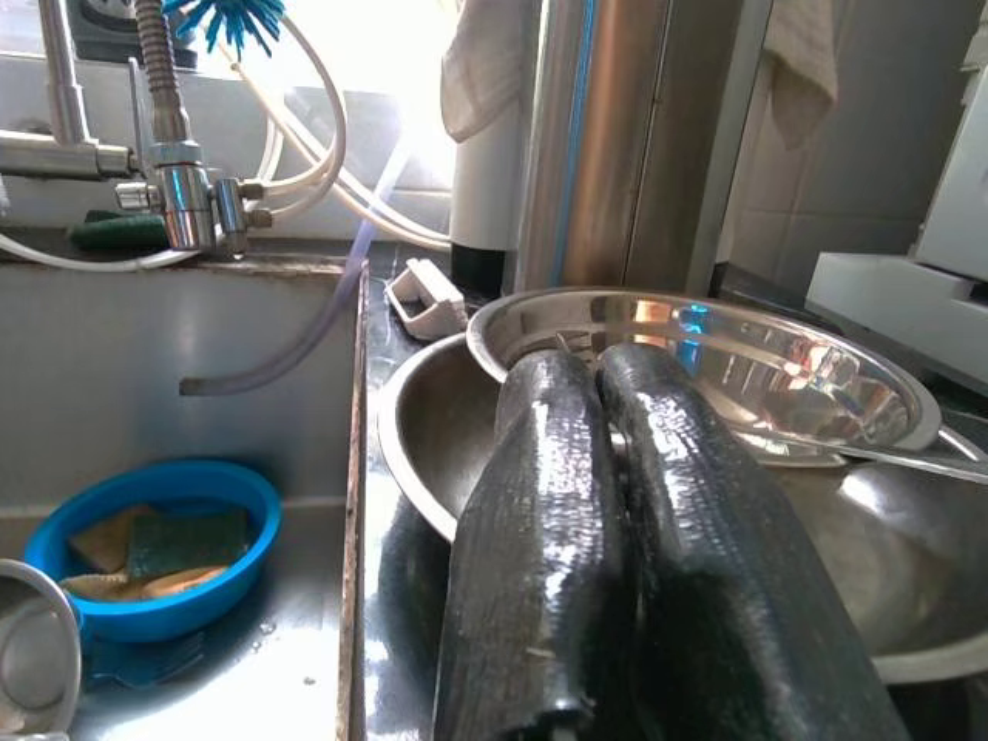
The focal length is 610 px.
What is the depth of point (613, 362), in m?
0.087
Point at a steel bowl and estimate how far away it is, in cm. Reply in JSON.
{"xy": [769, 371], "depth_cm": 22.4}
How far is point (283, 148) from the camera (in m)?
0.470
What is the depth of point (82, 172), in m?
0.421
